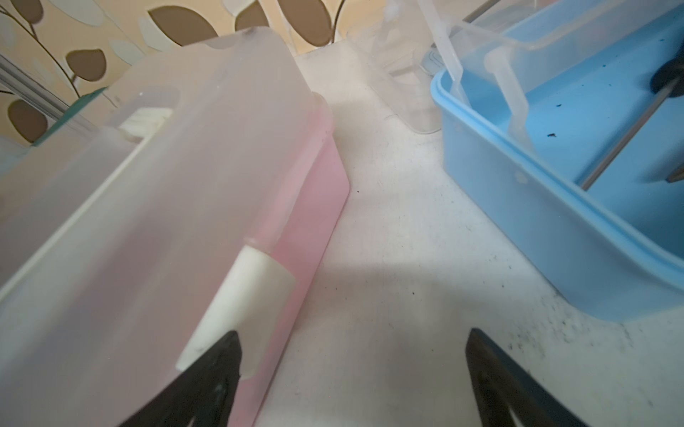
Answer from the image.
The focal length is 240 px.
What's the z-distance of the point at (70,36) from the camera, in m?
~0.466 m
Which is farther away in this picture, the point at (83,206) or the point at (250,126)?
the point at (250,126)
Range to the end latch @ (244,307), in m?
~0.104 m
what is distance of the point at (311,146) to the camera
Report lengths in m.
~0.149 m
